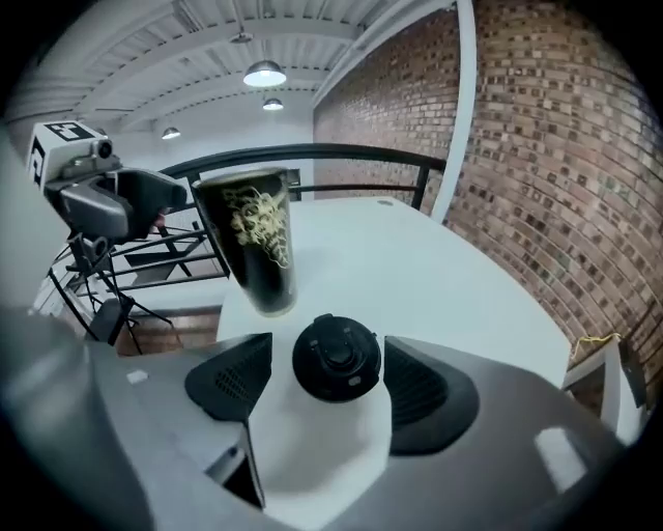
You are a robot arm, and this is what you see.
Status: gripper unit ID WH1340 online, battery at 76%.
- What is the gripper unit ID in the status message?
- WH1340
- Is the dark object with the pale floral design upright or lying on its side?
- Upright
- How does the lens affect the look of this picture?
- It is a wide fisheye view with curved lines and dark corners.
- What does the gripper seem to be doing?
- It seems to be reaching with open jaws toward a small round black object on the white table.
- camera to the surface at (395, 241) distance pls
Answer in a sentence.
- The camera is 35.4 centimeters from the surface at (395, 241).
